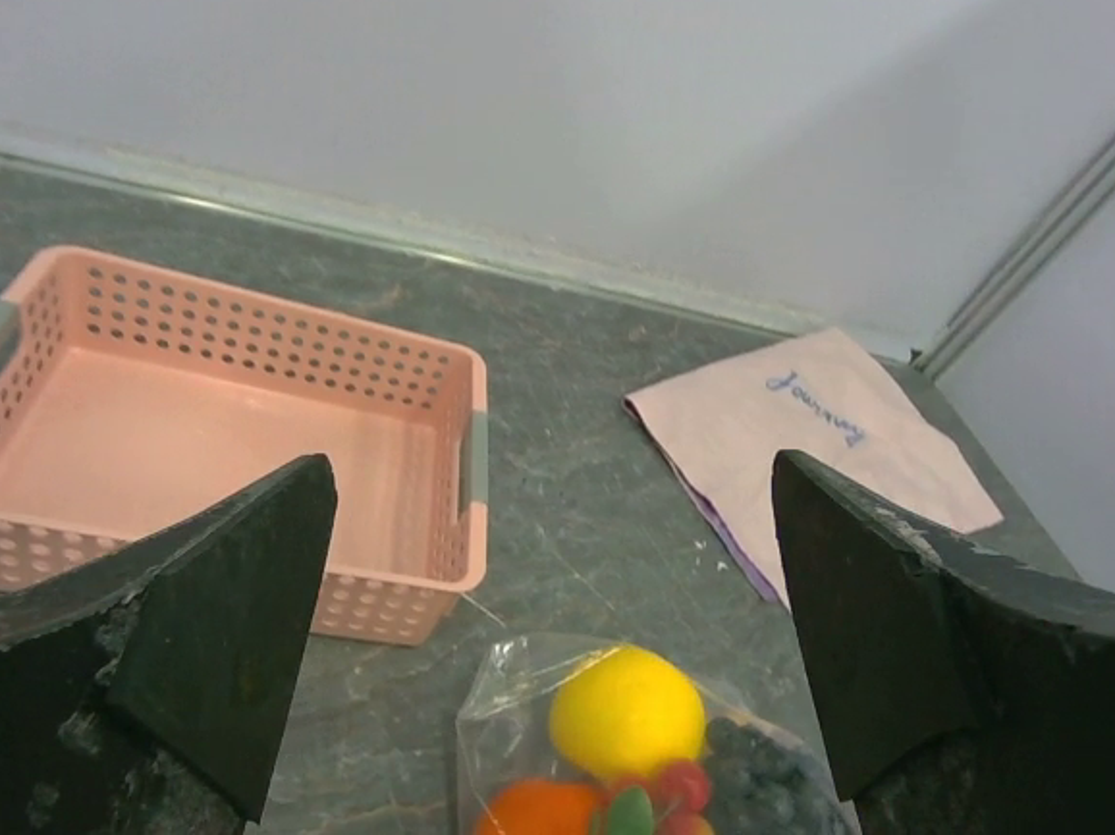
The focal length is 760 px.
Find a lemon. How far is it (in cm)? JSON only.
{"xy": [629, 710], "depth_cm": 37.5}
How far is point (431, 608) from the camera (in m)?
0.43
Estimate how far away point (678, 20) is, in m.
0.71
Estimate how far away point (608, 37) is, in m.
0.70
